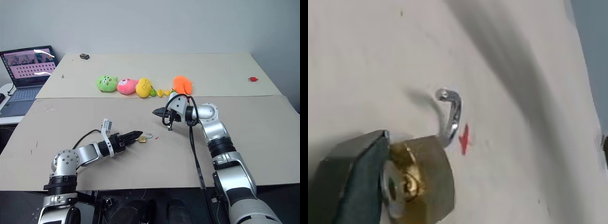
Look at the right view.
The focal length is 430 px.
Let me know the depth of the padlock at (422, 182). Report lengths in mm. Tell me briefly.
It's 105 millimeters away.

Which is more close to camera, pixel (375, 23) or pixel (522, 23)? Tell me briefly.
Closer: pixel (375, 23)

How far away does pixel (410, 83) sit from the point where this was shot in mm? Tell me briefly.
Its depth is about 135 millimeters.

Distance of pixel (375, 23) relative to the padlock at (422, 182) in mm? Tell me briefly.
My estimate is 50 millimeters.

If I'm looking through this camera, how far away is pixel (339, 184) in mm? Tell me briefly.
About 74 millimeters from the camera.

